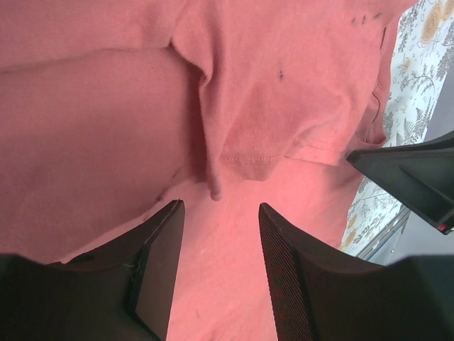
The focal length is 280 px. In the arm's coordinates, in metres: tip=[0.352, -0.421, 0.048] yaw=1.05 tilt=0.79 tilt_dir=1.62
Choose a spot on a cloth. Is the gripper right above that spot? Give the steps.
Cloth: at (137, 103)
Spot straight below the gripper: (188, 185)
Error right in the picture ~ -0.025 m
Error up in the picture ~ 0.054 m
Picture right, in the arm's axes = (cos(yaw), sin(yaw)) = (cos(1.05), sin(1.05)) = (0.498, 0.867)
Picture up, in the arm's axes = (-sin(yaw), cos(yaw)) = (-0.867, 0.498)
Move = error right * picture right + error up * picture up = -0.025 * (0.498, 0.867) + 0.054 * (-0.867, 0.498) = (-0.059, 0.005) m
Goal = tip + move = (0.352, -0.421) + (-0.059, 0.005) = (0.293, -0.416) m
Distance to move = sqrt((-0.059)**2 + 0.005**2) = 0.059 m
Lined up (within 0.02 m)? 0.059 >= 0.02, so no
